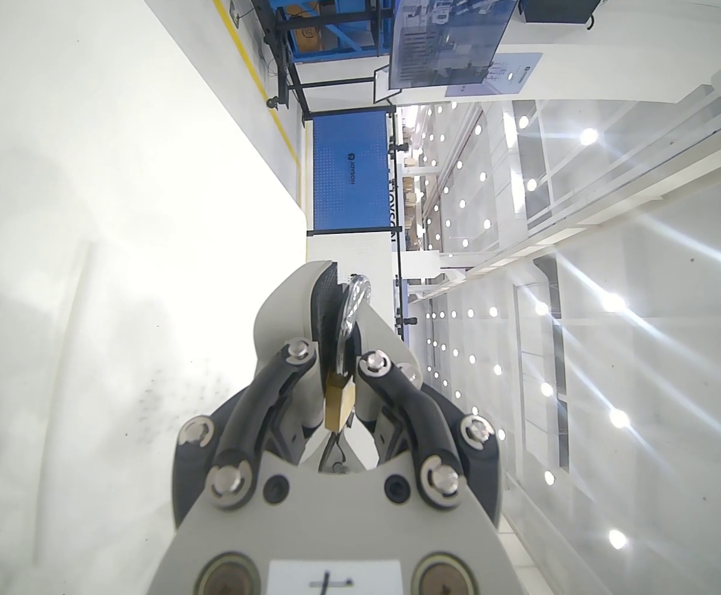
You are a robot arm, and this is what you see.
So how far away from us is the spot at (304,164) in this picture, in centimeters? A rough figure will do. Roughly 337 centimeters.
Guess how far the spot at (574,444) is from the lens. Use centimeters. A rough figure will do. Roughly 487 centimeters.
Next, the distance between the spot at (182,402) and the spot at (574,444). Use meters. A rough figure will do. Roughly 6.43 meters.
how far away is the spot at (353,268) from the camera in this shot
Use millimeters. Roughly 3347 millimeters.
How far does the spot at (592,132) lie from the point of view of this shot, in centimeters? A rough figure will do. Roughly 417 centimeters.
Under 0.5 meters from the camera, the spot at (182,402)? Yes.
